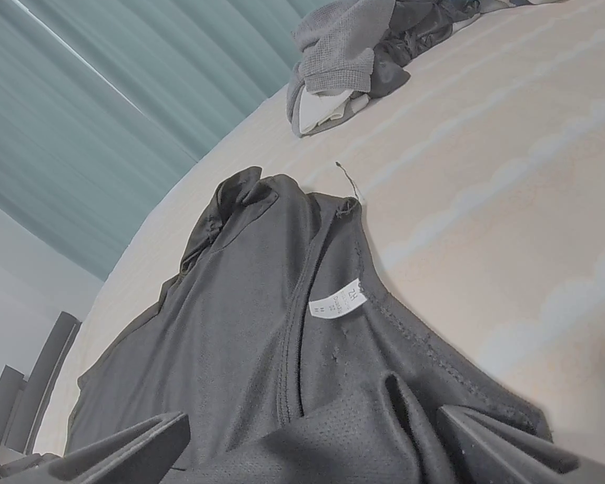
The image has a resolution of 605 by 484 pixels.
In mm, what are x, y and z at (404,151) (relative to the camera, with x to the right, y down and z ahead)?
(80, -73, 206)

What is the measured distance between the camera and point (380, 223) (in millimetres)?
172

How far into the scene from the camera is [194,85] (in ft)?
4.505

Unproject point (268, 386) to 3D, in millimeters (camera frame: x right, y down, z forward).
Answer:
(-19, 79, 136)

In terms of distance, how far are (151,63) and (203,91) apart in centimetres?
33.7

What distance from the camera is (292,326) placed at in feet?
0.494

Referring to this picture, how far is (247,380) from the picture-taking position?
0.146 m

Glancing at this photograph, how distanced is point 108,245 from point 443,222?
254.4 cm

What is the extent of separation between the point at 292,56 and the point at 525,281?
1597mm

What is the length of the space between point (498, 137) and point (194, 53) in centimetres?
161.6

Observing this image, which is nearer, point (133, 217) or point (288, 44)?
point (288, 44)

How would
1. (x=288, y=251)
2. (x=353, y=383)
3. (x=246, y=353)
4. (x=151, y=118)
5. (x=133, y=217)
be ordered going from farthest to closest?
1. (x=133, y=217)
2. (x=151, y=118)
3. (x=288, y=251)
4. (x=246, y=353)
5. (x=353, y=383)

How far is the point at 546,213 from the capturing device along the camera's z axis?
10.1cm

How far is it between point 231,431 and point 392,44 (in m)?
0.461

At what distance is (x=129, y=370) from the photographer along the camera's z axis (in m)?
0.276

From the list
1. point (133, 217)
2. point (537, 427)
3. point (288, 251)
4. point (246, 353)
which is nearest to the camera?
point (537, 427)

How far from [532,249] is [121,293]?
0.766 meters

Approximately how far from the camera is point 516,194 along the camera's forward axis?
119 millimetres

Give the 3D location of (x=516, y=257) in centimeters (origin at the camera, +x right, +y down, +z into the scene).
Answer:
(9.3, 0.4, 10.0)

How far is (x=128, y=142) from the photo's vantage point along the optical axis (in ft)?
5.000

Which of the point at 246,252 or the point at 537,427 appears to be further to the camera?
the point at 246,252

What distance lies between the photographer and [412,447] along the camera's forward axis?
0.227 feet

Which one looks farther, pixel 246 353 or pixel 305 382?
pixel 246 353
